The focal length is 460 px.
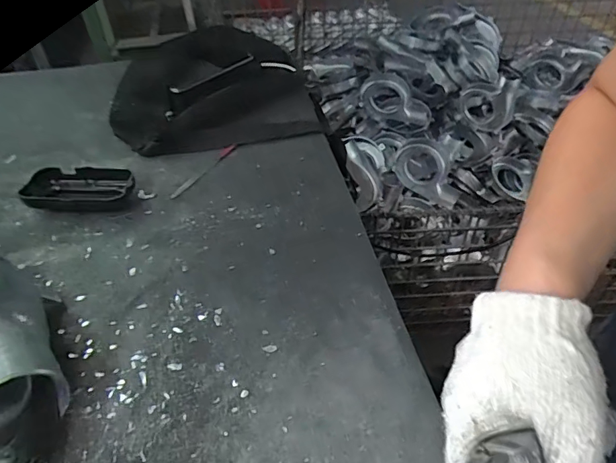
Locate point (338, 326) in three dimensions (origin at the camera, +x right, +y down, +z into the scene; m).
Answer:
(0.025, 0.077, 0.374)

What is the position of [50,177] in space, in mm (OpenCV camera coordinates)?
(-270, -56, 482)

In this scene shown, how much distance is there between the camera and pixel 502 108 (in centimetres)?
127.4

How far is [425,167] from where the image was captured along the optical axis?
119.4 centimetres

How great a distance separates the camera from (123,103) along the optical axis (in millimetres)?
571

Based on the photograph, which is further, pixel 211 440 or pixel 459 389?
pixel 211 440

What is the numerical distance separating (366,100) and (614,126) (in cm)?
92.5

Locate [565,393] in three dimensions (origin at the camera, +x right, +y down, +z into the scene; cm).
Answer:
(13.6, 8.5, 24.4)

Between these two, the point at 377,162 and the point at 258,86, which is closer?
the point at 258,86

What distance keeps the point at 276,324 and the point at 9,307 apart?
0.631 feet

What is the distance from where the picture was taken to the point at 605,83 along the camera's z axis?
0.38 m

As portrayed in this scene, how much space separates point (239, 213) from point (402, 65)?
1.03 m

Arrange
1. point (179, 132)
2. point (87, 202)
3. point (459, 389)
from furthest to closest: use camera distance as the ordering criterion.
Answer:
point (179, 132), point (87, 202), point (459, 389)

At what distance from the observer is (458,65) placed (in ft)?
4.35

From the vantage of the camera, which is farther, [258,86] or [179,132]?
[258,86]

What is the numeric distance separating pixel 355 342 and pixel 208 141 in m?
0.30

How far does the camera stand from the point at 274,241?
445mm

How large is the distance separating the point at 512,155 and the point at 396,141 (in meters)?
0.36

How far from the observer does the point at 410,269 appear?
3.241ft

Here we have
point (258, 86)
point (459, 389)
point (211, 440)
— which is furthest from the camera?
point (258, 86)

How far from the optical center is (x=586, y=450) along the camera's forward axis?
23.9 cm

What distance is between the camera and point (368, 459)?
297mm

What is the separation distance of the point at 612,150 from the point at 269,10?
87.62 inches
